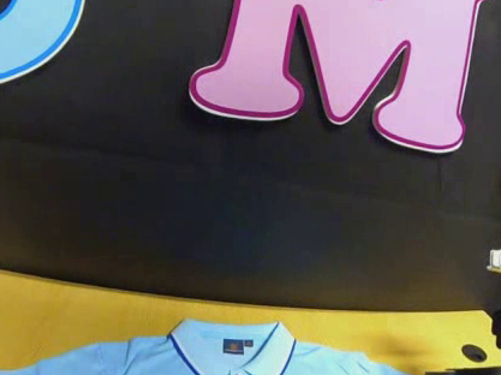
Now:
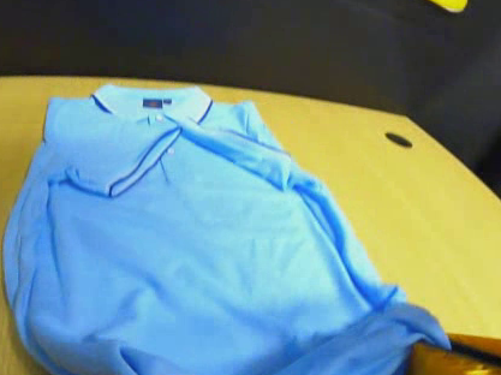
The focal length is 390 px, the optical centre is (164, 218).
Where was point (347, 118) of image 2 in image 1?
[424, 330]
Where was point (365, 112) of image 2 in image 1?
[442, 317]
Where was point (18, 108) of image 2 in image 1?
[90, 334]
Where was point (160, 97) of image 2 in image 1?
[241, 338]
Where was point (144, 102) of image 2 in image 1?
[224, 345]
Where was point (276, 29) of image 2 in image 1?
[371, 254]
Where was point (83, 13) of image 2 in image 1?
[166, 238]
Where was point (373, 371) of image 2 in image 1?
out of view
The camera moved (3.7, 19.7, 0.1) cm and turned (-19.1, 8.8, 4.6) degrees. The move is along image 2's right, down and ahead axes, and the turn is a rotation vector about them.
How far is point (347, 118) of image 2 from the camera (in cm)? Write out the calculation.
Same point in image 1: (424, 330)
Lens distortion: too large to triangulate
Estimated depth ≈ 59.6 cm
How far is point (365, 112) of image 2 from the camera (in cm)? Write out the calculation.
Same point in image 1: (442, 317)
Lens distortion: too large to triangulate
Estimated depth ≈ 64.2 cm
